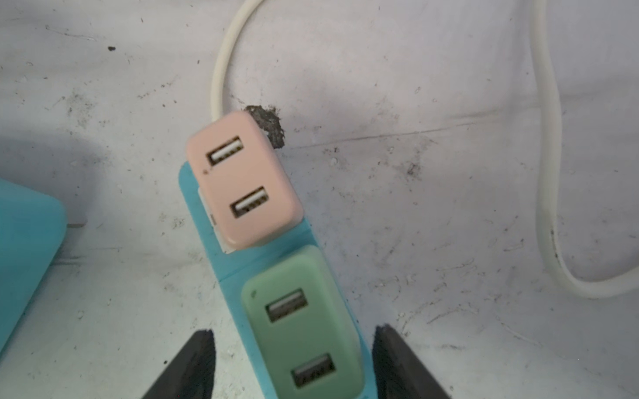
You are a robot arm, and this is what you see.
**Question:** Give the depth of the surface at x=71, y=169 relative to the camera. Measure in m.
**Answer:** approximately 0.167 m

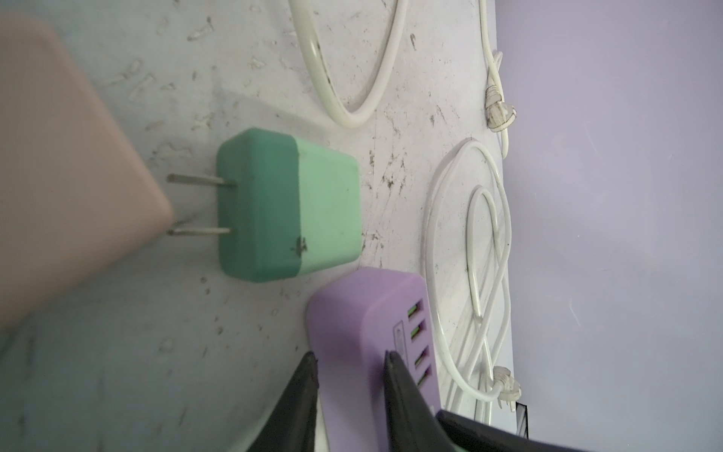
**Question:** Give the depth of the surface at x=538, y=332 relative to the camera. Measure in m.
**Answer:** approximately 0.450 m

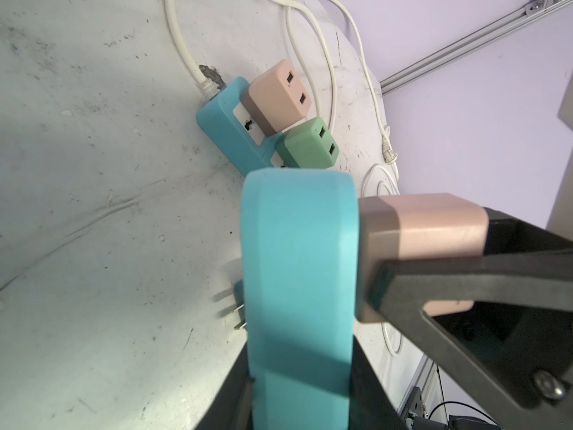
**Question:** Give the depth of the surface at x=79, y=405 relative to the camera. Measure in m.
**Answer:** approximately 0.130 m

